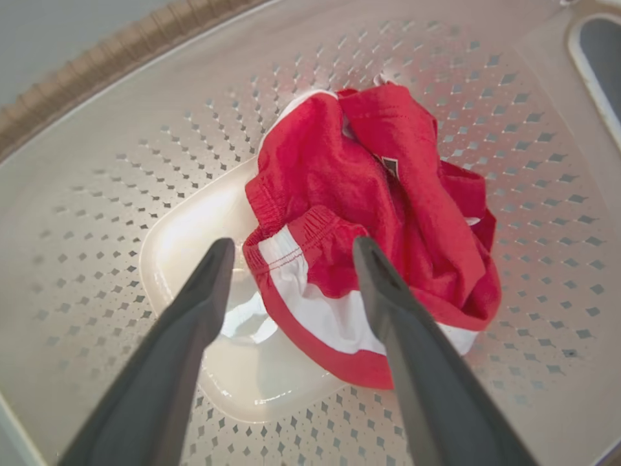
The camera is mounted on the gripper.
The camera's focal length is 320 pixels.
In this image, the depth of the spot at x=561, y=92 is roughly 15.2 centimeters.
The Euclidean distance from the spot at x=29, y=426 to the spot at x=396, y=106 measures 22.6 centimeters.
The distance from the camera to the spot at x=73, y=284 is 16.7 centimeters.
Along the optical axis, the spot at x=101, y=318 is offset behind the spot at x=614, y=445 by 5.7 centimeters.
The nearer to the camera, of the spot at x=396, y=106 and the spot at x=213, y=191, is the spot at x=396, y=106.
